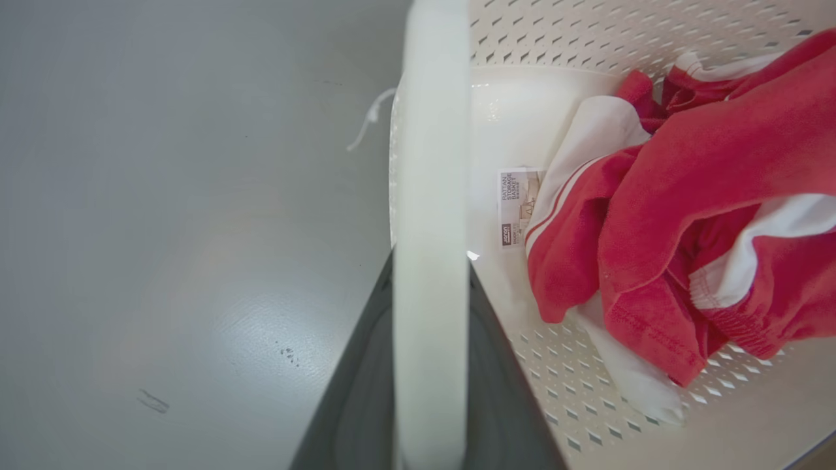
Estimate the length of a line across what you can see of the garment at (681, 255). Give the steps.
True size ≈ 17.9 cm
Opposite edges: (681, 69), (681, 384)
Size in the image = 384 - 69 = 315 px
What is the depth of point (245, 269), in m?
0.19
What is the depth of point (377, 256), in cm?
21.0
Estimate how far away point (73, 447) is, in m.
0.17
